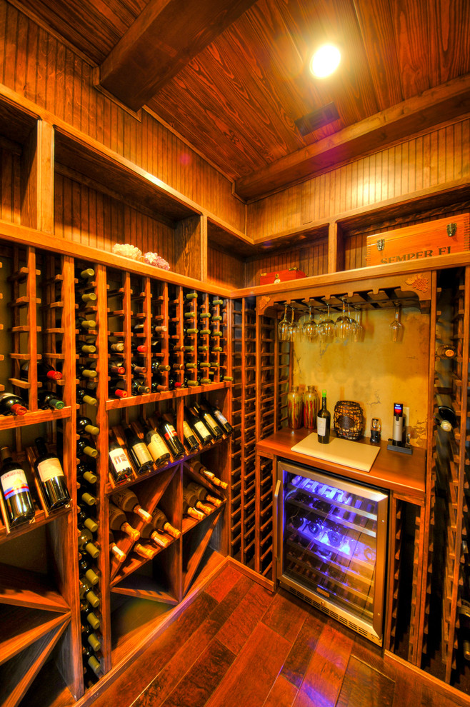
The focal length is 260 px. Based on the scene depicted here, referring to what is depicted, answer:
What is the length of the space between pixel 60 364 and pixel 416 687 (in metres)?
2.43

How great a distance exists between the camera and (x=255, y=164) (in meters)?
2.18

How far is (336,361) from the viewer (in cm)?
227

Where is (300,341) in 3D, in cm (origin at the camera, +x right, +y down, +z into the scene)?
(61, -12, 247)

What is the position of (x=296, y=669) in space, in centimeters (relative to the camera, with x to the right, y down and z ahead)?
(33, 173, 145)

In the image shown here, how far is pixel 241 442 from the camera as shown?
2145 mm

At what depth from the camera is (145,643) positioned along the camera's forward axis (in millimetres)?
1527

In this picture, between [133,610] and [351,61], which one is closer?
[351,61]

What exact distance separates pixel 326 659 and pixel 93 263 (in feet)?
8.18

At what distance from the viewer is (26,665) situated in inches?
47.3

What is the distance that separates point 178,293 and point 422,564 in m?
2.02

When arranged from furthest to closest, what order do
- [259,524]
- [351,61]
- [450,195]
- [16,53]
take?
[259,524]
[450,195]
[351,61]
[16,53]

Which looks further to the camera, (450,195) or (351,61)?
(450,195)

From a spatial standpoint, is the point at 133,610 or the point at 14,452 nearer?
the point at 14,452

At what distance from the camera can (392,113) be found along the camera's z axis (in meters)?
1.64

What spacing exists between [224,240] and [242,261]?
45cm

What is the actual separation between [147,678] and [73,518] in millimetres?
1029

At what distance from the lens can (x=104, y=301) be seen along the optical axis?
1.29 meters

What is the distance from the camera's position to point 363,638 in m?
1.60

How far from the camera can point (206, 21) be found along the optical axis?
3.69ft

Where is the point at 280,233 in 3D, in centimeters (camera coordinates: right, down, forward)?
(38, -101, 224)

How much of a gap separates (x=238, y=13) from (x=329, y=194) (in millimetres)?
1217

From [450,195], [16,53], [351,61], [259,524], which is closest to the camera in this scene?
[16,53]
